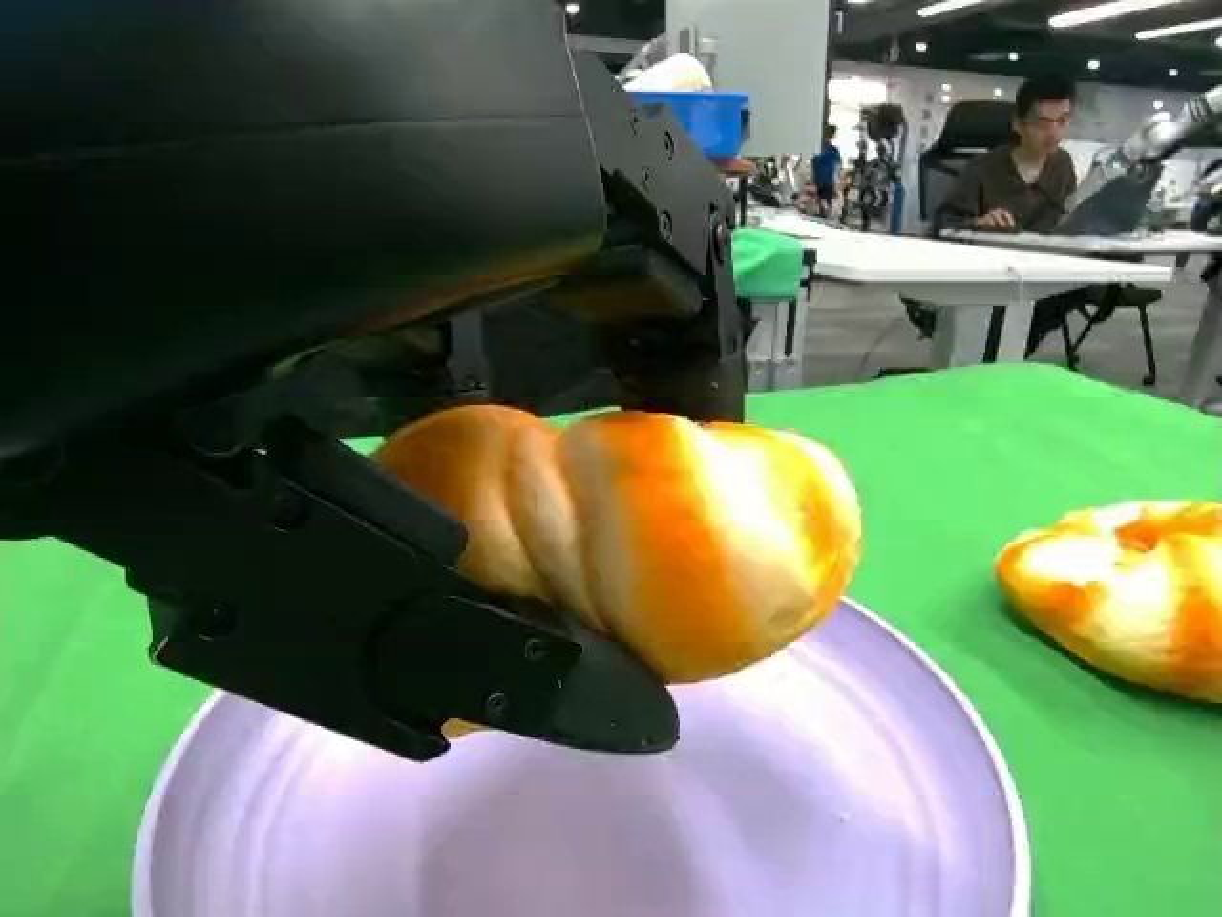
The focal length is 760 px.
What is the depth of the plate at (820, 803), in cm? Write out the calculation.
Real span ≈ 19.2 cm
Edges: (170, 759), (1001, 759)
Span in the image = 1001 - 170 = 831 px
Depth = focal length · real span / span in the image = 760 · 19.2 / 831 = 17.6 cm
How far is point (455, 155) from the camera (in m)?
0.070
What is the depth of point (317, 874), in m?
0.169
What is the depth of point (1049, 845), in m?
0.182
